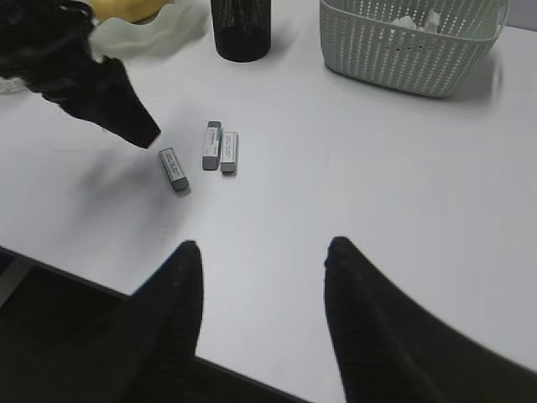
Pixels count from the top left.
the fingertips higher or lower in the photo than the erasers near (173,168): Lower.
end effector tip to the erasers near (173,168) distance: 0.316 m.
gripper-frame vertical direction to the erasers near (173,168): Down.
